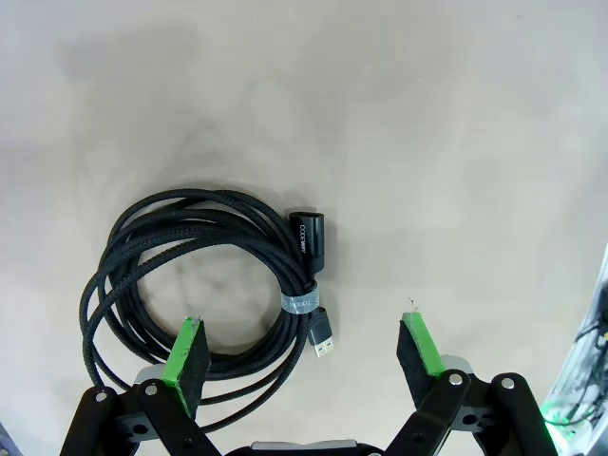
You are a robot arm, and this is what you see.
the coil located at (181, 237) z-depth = 16.0 centimetres.
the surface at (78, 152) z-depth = 16.2 centimetres.
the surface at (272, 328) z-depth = 19.3 centimetres.
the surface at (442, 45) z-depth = 15.3 centimetres.
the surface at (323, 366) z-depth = 21.4 centimetres.
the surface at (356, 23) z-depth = 14.9 centimetres.
